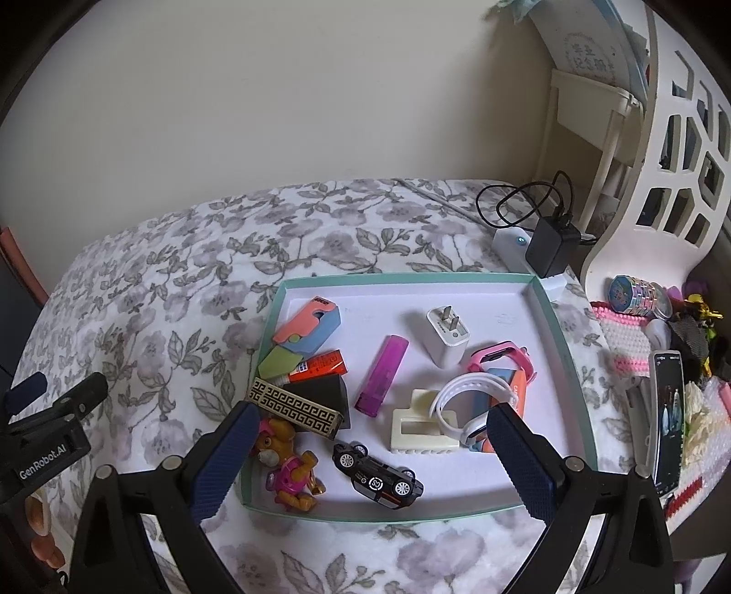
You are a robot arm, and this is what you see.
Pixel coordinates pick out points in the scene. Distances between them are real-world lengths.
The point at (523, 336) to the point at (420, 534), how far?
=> 8.7 inches.
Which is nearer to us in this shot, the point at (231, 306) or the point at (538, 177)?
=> The point at (231, 306).
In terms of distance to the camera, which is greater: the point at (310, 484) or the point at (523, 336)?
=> The point at (523, 336).
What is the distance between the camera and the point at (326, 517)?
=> 7.2 inches.
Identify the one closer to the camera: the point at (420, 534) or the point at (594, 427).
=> The point at (420, 534).
